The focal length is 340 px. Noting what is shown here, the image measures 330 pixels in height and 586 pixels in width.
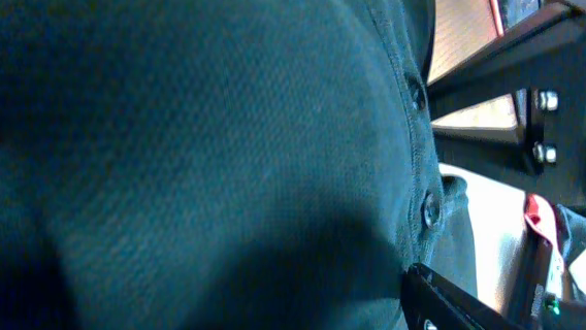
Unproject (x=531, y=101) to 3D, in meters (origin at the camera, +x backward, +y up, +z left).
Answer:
(-0.120, 0.023, -0.086)

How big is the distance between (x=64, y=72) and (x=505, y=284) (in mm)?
413

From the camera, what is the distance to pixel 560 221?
0.46 m

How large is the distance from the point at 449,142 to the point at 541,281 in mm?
322

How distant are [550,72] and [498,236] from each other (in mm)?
279

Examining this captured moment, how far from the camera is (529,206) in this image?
1.433 ft

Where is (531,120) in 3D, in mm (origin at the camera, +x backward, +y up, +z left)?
(-126, 17, -90)

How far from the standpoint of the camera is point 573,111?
111 mm

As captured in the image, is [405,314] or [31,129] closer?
[31,129]

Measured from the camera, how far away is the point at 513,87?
4.60 inches

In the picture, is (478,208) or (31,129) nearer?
(31,129)

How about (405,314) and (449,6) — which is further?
(449,6)

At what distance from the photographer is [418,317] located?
8.8cm

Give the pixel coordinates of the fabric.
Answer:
(217, 132)

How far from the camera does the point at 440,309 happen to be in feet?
0.25

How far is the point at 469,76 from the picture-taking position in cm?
12.4

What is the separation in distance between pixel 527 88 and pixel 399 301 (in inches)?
3.33

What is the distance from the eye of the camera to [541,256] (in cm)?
39.3
